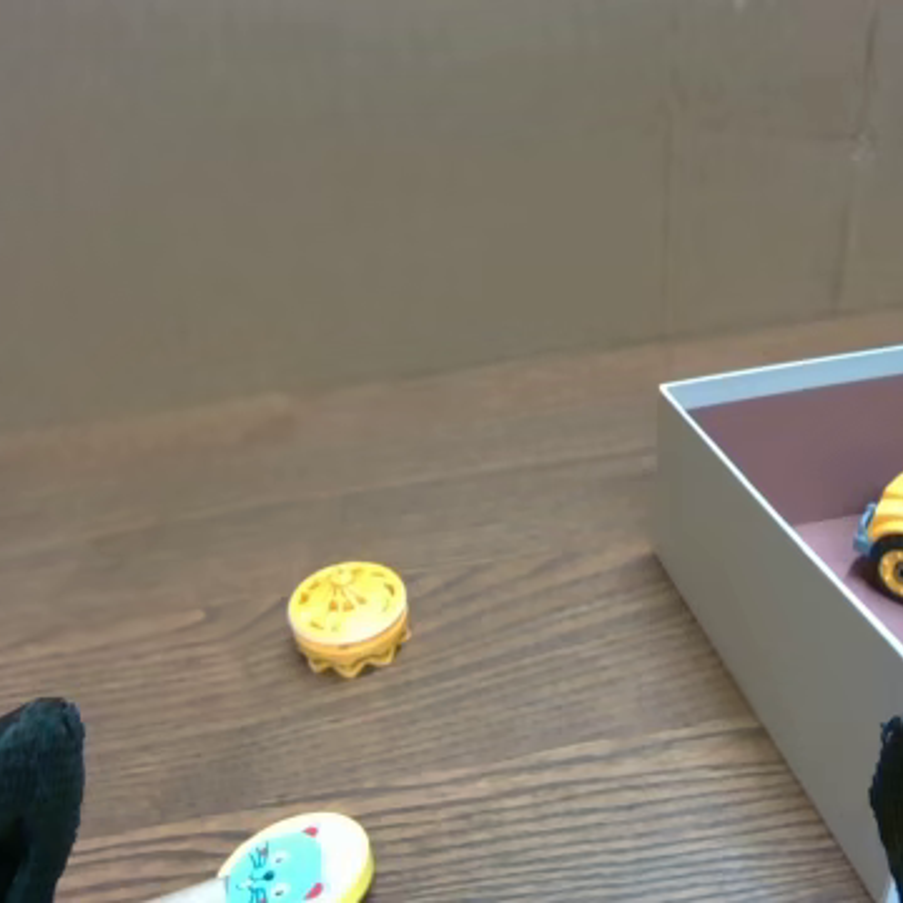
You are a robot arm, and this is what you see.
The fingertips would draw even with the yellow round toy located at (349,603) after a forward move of 21.4 cm.
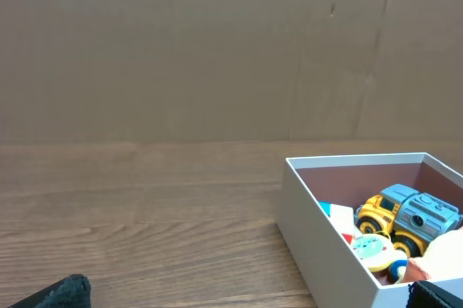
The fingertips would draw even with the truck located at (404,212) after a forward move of 22.2 cm.
